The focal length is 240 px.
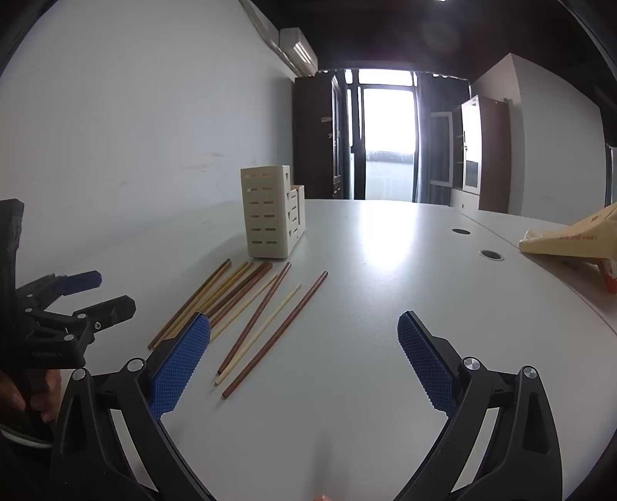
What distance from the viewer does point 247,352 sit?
201mm

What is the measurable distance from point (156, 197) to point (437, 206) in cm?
114.1

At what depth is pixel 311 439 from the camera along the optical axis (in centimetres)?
11.7

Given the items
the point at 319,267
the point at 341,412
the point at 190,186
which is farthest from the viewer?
the point at 190,186

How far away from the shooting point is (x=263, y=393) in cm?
15.6

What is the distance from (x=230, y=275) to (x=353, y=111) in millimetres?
3293

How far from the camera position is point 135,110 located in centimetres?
56.0

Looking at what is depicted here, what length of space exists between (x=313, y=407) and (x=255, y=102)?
175.5 centimetres

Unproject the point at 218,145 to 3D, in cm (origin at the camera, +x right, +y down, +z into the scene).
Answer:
(-48.4, -57.2, 111.5)

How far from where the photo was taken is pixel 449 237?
0.49 meters

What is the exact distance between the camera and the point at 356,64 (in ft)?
7.65

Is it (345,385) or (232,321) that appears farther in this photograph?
(232,321)

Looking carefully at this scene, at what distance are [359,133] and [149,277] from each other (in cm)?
322.6

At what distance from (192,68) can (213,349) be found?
1194 millimetres

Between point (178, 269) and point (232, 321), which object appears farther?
point (178, 269)

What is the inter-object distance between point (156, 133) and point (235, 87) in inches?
28.13

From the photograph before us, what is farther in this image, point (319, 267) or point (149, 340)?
point (319, 267)

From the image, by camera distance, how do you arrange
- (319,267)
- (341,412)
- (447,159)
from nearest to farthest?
(341,412) < (319,267) < (447,159)

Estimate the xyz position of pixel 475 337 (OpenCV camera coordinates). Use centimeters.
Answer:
(17.1, 8.8, 18.9)

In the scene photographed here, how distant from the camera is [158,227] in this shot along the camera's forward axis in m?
0.70

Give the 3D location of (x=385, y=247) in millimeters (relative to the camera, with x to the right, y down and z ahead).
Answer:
(148, -8, 444)

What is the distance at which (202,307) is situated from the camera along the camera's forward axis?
271 mm

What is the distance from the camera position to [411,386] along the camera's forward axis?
151 mm
